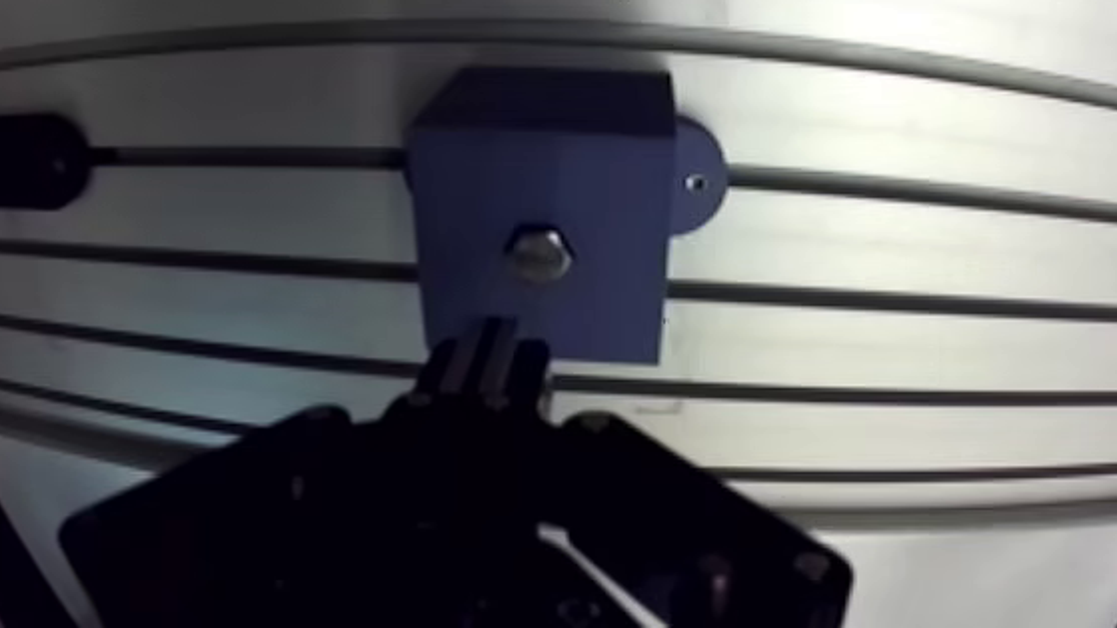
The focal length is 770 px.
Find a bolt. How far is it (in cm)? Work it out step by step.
Location: (536, 251)
Endpoints: (508, 255), (572, 255)
Apparent size = 572 − 508 = 64 px
Actual size ≈ 1.8 cm
Depth = focal length × actual size ÷ apparent size = 770 × 1.8 ÷ 64 = 21.7 cm
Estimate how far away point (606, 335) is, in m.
0.232
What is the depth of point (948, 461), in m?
0.350
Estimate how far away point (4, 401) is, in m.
0.361
